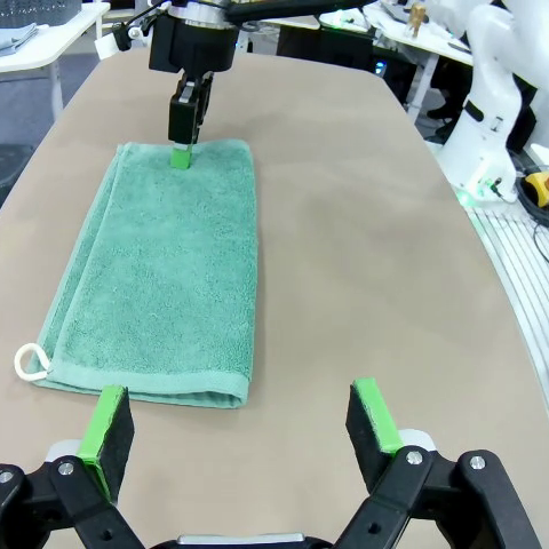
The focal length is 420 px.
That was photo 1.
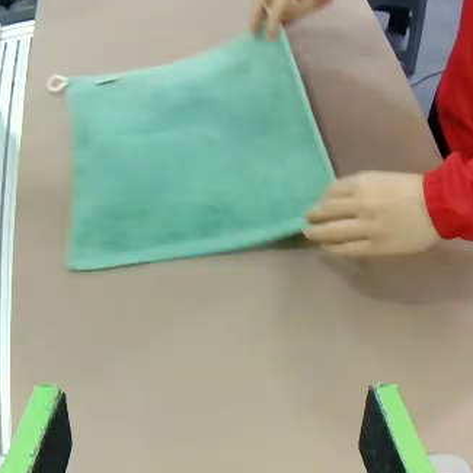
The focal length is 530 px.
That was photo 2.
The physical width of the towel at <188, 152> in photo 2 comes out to 35 cm.
